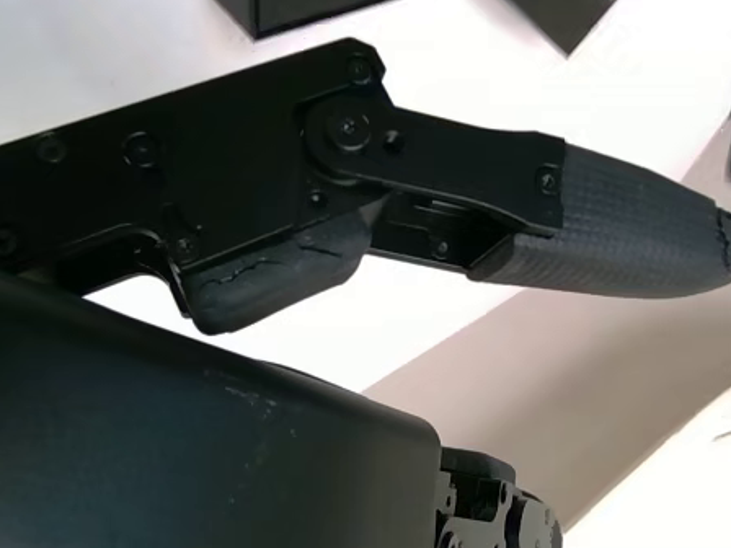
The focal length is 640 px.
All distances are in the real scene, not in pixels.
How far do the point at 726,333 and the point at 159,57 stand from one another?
2.663 ft

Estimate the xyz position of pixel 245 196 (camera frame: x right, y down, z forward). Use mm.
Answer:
(-15, -10, 83)

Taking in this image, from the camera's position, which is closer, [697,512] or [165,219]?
[165,219]

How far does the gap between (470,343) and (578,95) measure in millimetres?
396

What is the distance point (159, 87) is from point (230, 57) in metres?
0.03

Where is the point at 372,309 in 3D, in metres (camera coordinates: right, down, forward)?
(0.006, 0.029, 0.532)

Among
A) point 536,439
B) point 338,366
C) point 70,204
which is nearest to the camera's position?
point 70,204

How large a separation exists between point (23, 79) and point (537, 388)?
0.70m

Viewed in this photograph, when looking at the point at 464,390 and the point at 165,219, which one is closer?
the point at 165,219

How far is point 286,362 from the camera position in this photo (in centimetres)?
51.0

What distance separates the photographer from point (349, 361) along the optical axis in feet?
1.93

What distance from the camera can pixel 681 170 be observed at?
0.81 meters

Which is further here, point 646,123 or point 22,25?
point 646,123

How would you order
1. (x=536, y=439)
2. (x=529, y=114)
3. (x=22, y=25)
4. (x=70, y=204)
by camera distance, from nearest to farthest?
(x=70, y=204) < (x=22, y=25) < (x=529, y=114) < (x=536, y=439)

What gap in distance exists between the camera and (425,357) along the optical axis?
0.75m

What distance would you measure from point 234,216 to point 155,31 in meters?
0.18

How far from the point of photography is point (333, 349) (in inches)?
21.55

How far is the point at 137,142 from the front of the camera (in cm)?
7.9

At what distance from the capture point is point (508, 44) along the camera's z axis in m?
0.37

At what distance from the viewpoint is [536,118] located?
0.46 metres

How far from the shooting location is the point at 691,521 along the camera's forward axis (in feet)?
2.34

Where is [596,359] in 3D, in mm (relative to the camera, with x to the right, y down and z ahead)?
(296, 110, 812)

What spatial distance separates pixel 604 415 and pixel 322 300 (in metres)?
0.48
